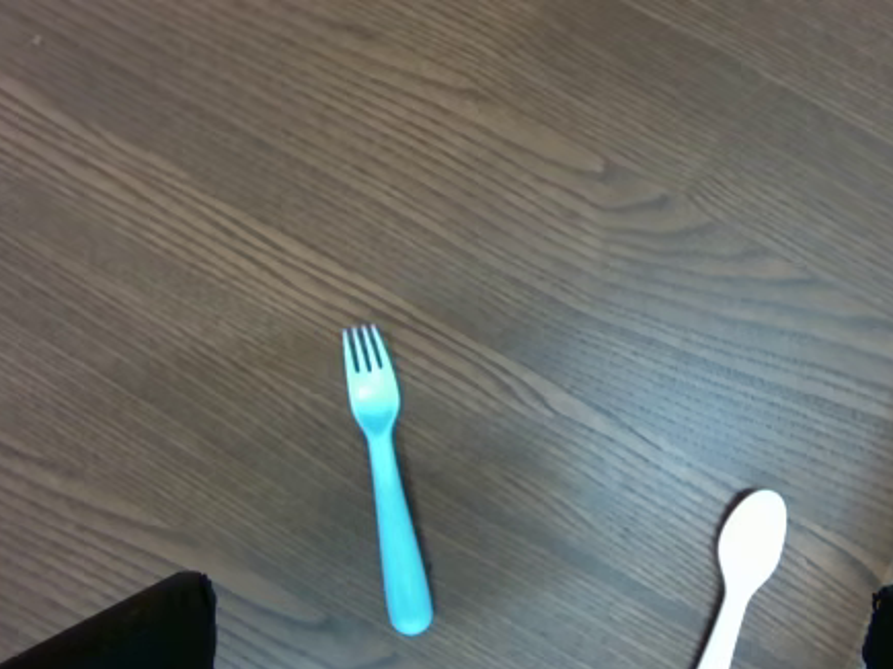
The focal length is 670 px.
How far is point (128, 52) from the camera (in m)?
0.360
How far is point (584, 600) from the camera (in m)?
0.349
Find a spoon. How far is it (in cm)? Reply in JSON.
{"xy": [752, 540], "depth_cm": 34.6}
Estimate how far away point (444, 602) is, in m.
0.346
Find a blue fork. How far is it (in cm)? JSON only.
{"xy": [368, 368], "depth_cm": 34.5}
